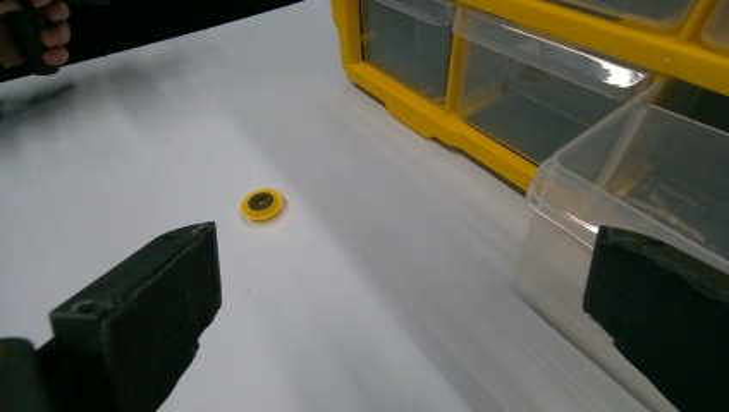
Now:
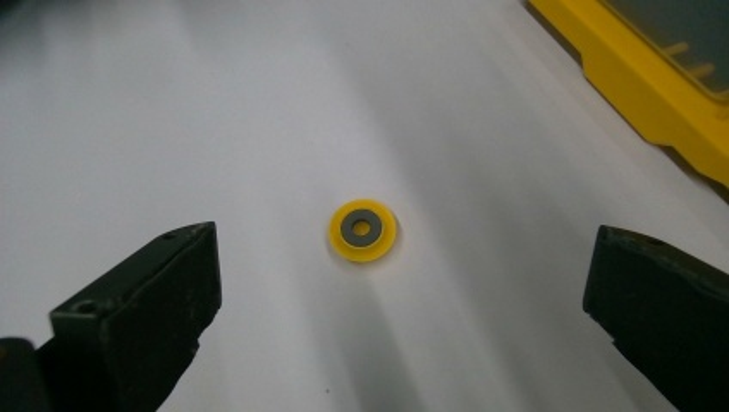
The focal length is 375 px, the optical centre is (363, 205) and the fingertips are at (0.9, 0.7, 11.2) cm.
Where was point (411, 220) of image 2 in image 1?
[294, 199]
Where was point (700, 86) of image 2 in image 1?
[440, 106]
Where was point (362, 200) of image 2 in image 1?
[261, 188]
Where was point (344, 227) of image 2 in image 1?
[250, 203]
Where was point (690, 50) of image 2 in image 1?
[433, 90]
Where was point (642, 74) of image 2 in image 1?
[412, 104]
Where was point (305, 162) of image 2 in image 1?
[222, 178]
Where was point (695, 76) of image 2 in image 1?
[437, 102]
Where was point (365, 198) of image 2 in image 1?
[263, 187]
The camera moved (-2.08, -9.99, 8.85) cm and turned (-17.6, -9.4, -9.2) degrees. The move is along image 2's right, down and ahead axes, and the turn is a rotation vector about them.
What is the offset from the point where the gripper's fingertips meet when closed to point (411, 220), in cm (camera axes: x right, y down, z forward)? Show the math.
In image 1: (294, 199)
Lens distortion: small
Without the rotation = (294, 199) rotated by (17.6, 9.4, 9.2) degrees = (366, 74)
Shift in y = 74 − 220 = -146 px
Pixels from centre = 74 − 205 = -131 px
Depth = (focal length × move down − pixels from centre × move ahead) / shift = (375 × (-9.99) − (-131) × 8.85) / (-146) = (-3746.25 − (-1159.35)) / (-146) = -2586.9 / (-146) = 17.7 cm
Right of the camera = (x − centre x) × depth / focal length = (411 − 363) × 17.7 / 375 = 2.3 cm
Down from the camera = (y − centre y) × depth / focal length = (220 − 205) × 17.7 / 375 = 0.7 cm
Offset = (right, down, depth) − fingertips = (2.3, 0.7, 17.7) − (0.9, 0.7, 11.2) = (1.4, 0.0, 6.5) cm
Is that point where the fingertips would close? no
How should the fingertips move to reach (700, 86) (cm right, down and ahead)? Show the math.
In image 1: (440, 106)
Lens distortion: small
Without the rotation = (440, 106) rotated by (17.6, 9.4, 9.2) degrees = (552, -20)
Shift in x = 552 − 700 = -148 px
Pixels from centre = 552 − 363 = 189 px
Depth = (focal length × move right − pixels from centre × move ahead) / shift = (375 × (-2.08) − 189 × 8.85) / (-148) = (-780 − 1672.65) / (-148) = -2452.65 / (-148) = 16.6 cm
Right of the camera = (x − centre x) × depth / focal length = (700 − 363) × 16.6 / 375 = 14.9 cm
Down from the camera = (y − centre y) × depth / focal length = (86 − 205) × 16.6 / 375 = -5.3 cm
Offset = (right, down, depth) − fingertips = (14.9, -5.3, 16.6) − (0.9, 0.7, 11.2) = (14.0, -6.0, 5.4) cm
Is that point where the fingertips would close? no
